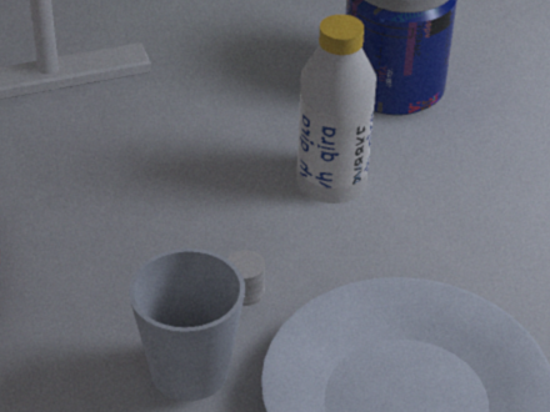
The plate located at (409, 387) sits 81 centimetres from the camera.
The jar located at (405, 23) sits 96 centimetres from the camera.
The bottle located at (335, 114) sits 89 centimetres from the camera.
The point at (289, 341) sits 82 centimetres from the camera.
The point at (375, 302) sits 85 centimetres from the camera.
The point at (248, 116) sits 102 centimetres from the camera.
The direct distance between the point at (355, 343) and the jar located at (405, 23) works out to 26 centimetres.
The point at (501, 61) has a depth from the camera of 108 centimetres.
